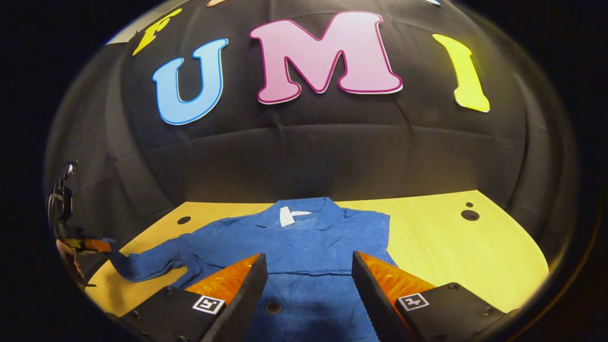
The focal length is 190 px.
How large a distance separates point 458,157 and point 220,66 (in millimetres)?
748

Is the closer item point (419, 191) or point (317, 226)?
point (317, 226)

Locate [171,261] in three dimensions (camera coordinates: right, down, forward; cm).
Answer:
(-30.7, 22.3, 28.0)

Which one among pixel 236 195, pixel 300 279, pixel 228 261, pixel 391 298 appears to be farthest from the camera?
pixel 236 195

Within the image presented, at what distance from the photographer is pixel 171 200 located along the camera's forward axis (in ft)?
2.23

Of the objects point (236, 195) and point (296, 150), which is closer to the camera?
point (296, 150)

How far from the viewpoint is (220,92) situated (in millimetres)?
447

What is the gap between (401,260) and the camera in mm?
233

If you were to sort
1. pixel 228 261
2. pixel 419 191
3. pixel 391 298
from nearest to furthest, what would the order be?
pixel 391 298, pixel 228 261, pixel 419 191

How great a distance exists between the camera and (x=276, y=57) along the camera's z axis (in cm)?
38.3

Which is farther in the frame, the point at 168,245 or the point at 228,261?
the point at 168,245

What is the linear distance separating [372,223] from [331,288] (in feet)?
0.64

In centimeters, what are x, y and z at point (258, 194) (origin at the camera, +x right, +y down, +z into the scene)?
(-14.9, 8.7, 57.4)

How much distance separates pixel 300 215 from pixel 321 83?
388 mm

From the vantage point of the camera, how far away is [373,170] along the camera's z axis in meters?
0.46

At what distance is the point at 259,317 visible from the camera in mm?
159

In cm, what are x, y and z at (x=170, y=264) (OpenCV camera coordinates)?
(-30.2, 22.6, 26.4)

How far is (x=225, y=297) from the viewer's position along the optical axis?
71 mm

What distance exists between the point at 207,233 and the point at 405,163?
0.57 m

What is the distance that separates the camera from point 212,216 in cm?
51.8

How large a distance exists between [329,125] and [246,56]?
33.2 cm

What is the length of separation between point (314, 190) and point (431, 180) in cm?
34.7

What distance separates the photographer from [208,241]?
0.37 m
